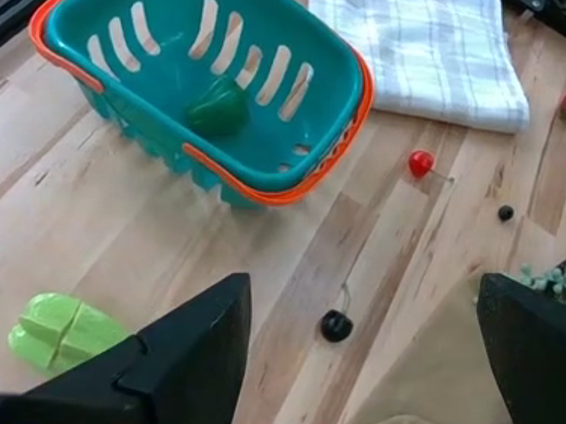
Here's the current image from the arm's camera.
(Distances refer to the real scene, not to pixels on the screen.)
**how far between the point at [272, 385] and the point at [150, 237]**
15.3 cm

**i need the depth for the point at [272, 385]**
37.9 cm

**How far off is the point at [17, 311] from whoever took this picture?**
36.7 cm

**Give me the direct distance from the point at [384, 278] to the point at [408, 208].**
7.8 cm

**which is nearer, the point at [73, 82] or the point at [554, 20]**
the point at [73, 82]

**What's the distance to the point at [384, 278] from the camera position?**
43.3 cm

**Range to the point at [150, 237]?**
40.7 cm

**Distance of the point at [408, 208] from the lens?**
46.7 cm

